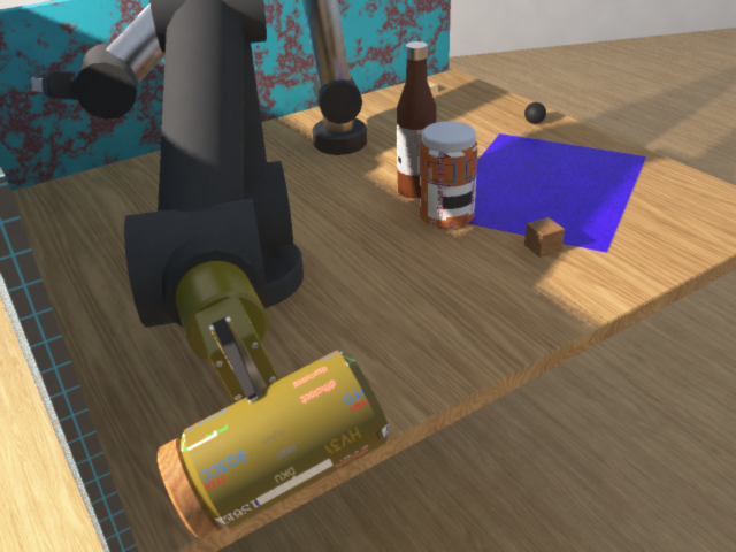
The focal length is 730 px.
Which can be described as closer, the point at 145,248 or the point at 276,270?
the point at 145,248

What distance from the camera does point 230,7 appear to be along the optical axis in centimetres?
76.9

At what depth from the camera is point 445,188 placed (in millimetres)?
1021

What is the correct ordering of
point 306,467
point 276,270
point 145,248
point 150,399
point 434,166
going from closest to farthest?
point 306,467 → point 145,248 → point 150,399 → point 276,270 → point 434,166

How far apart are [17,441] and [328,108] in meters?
1.006

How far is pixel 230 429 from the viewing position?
435 millimetres

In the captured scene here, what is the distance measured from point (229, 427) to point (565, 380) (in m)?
1.362

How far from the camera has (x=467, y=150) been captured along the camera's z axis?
39.38 inches

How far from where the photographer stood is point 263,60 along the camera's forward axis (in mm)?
1398

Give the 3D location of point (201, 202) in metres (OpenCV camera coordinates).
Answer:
(-0.154, -0.067, 0.676)

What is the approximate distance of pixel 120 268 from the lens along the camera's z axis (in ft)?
3.323

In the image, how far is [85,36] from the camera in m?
1.201

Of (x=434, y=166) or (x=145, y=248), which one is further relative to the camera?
(x=434, y=166)

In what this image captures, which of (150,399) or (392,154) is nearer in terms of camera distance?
(150,399)

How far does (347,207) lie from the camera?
113.0 cm

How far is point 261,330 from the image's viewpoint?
0.597 metres

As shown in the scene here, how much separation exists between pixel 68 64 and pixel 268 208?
0.574m

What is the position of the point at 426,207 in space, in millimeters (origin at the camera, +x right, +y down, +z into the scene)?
(84, -99, 1057)

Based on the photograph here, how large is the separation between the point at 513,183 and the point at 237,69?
0.561 metres

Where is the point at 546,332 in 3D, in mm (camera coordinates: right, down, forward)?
(212, 67, 865)

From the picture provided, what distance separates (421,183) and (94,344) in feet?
1.603

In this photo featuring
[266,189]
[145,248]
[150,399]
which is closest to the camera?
[145,248]

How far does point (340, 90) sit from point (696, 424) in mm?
1026
